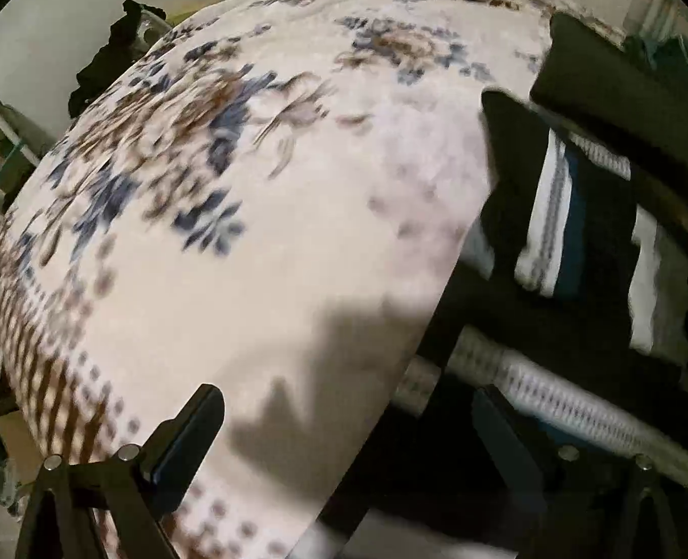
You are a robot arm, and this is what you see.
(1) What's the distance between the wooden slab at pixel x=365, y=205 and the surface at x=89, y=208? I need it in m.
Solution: Not found
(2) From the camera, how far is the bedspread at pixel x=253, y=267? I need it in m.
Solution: 0.194 metres
